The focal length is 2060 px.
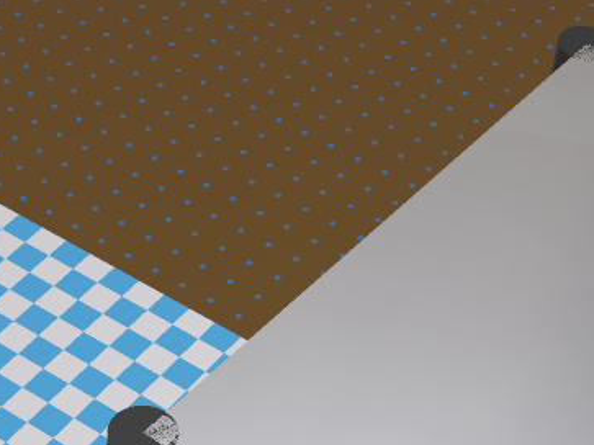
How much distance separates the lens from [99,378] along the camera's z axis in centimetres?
127.6

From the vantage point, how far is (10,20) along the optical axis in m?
2.909

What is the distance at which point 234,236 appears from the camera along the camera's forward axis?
8.597 ft

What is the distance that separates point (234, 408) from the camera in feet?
1.886

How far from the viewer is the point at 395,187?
271.4 centimetres
